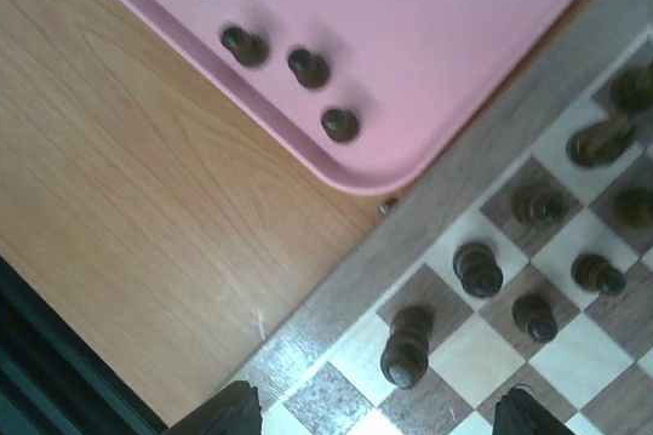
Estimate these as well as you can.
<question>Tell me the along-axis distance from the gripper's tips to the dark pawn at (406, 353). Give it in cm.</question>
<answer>5.4 centimeters.</answer>
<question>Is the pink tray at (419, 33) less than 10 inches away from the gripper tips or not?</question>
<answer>Yes.</answer>
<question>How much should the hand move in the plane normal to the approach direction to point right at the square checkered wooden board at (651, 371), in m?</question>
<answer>Right: 0.110 meters, down: 0.058 meters.</answer>
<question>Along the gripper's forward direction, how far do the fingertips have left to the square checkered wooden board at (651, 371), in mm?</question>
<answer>81 millimeters.</answer>
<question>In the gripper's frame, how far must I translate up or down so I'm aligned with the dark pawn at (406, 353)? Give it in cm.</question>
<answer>Down: 2.8 centimeters.</answer>
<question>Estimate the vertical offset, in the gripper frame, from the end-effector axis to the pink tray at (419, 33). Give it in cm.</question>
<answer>Up: 6.5 centimeters.</answer>
